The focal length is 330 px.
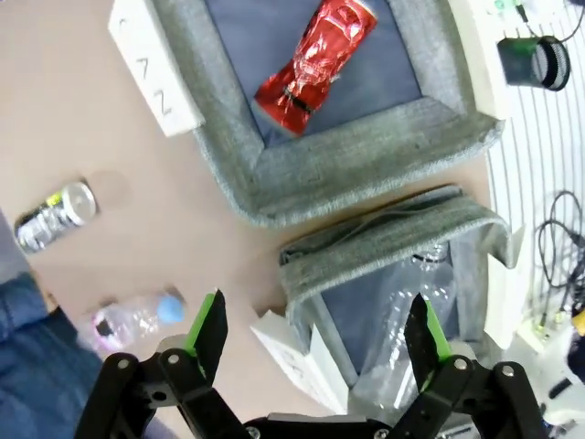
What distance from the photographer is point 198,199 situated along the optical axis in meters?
0.337

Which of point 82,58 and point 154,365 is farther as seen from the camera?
point 82,58

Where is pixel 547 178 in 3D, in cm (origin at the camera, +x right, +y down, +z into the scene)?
(47.1, -8.5, 48.2)

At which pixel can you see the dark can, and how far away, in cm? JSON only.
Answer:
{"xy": [55, 215], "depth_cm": 28.9}

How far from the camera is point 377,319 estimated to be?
1.298 feet

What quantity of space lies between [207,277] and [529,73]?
1.663 feet

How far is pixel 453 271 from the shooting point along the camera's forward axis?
1.226ft

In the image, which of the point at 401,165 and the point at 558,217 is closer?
the point at 401,165

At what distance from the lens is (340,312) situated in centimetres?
39.0

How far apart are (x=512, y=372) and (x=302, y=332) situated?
22.6cm

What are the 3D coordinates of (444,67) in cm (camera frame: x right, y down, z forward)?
(13.8, -14.3, 25.6)

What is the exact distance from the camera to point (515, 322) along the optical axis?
1.074 feet

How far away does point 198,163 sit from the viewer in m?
0.320

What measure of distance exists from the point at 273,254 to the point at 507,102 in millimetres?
276

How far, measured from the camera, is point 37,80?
0.881 feet

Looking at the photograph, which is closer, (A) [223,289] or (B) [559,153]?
(A) [223,289]

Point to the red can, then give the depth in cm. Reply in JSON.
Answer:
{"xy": [315, 64], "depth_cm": 24.4}

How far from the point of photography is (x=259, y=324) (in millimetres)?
362

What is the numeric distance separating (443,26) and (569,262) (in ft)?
2.080
